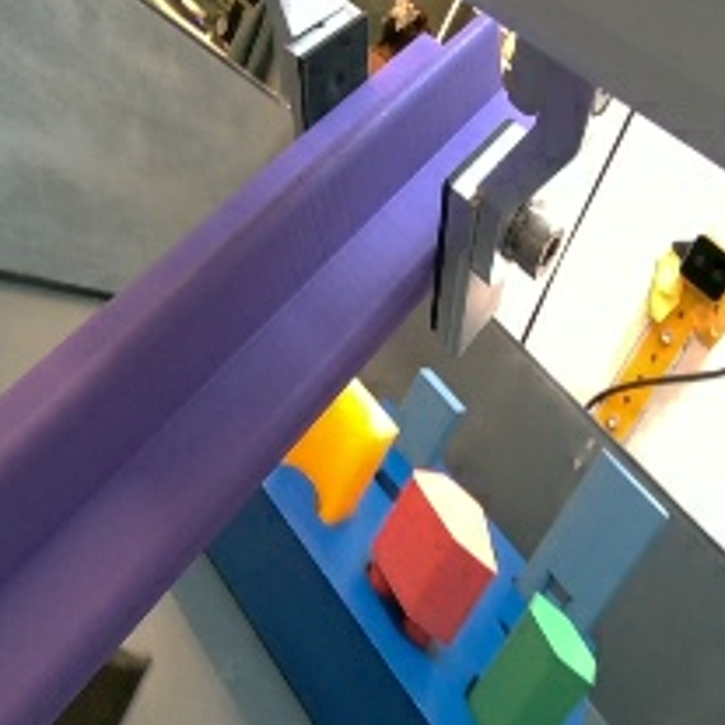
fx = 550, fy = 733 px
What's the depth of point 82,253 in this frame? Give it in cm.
40.4 centimeters

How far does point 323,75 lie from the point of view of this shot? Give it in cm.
13.1 centimeters

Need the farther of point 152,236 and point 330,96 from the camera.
point 152,236

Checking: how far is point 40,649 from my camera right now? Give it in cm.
8.7 centimeters

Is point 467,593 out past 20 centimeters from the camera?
yep

